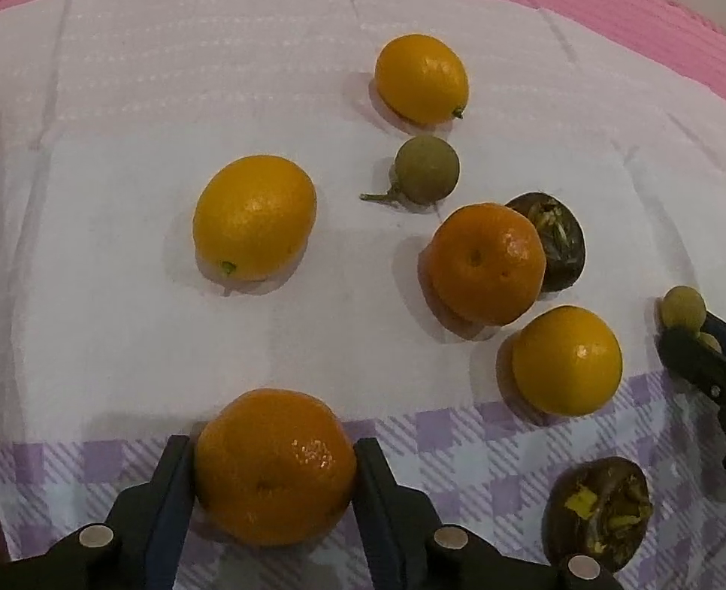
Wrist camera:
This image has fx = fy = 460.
real distance the spot at pixel x=425, y=308 to the spot at pixel x=623, y=198 - 0.14 m
real distance the spot at pixel x=582, y=496 to the spot at pixel x=626, y=322 - 0.08 m
real distance the spot at pixel x=419, y=354 to the spot at pixel x=358, y=46 - 0.15 m
estimated depth of the spot at pixel x=623, y=198 - 0.21 m
depth to the spot at pixel x=425, y=308 - 0.16 m
the spot at pixel x=358, y=46 depth value - 0.20 m
